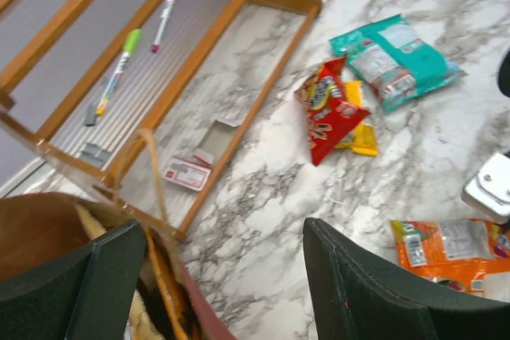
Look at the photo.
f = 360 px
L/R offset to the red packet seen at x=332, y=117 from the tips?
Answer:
right by 5.2 in
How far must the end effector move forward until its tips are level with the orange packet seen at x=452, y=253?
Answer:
4.6 in
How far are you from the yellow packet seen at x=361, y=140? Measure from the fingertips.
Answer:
16.7 in
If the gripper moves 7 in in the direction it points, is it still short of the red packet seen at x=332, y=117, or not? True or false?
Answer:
true
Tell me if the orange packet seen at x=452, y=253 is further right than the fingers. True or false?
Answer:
true
